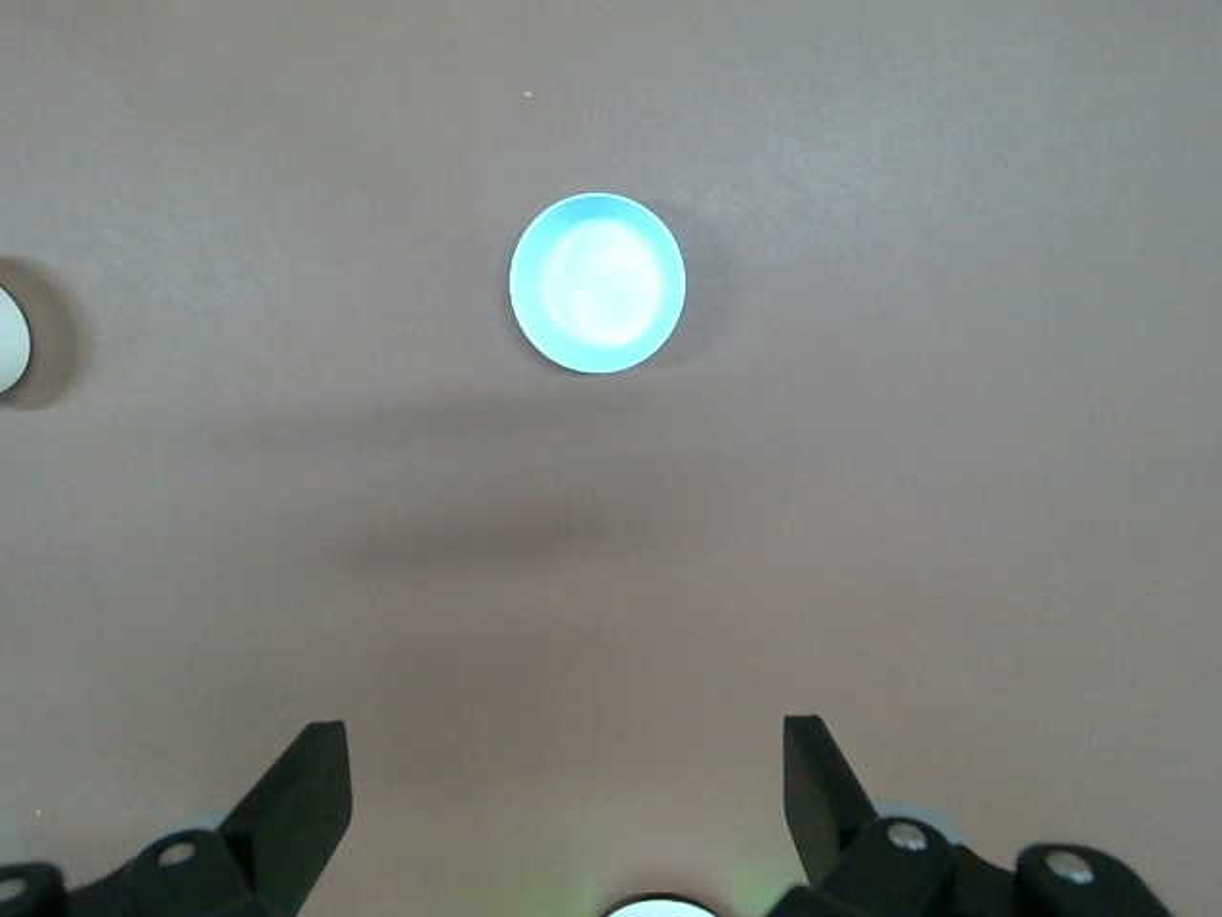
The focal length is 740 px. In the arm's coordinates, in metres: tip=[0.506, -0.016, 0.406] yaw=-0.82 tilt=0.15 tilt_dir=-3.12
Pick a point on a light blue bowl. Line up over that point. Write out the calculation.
Light blue bowl: pixel (596, 272)
Spot straight below the gripper: (649, 418)
Error right in the image ≈ -0.037 m
Error up in the image ≈ 0.108 m
Image right, in the arm's axes = (cos(yaw), sin(yaw)) = (cos(-0.82), sin(-0.82)) = (0.682, -0.731)
Image up, in the arm's axes = (-sin(yaw), cos(yaw)) = (0.731, 0.682)
Move = error right × image right + error up × image up = -0.037 × (0.682, -0.731) + 0.108 × (0.731, 0.682) = (0.054, 0.101) m
Target = tip + move = (0.506, -0.016) + (0.054, 0.101) = (0.560, 0.085) m
Length of the move = √(0.054² + 0.101²) = 0.115 m
Lined up before moving (within 0.02 m)? 0.115 ≥ 0.02, so no
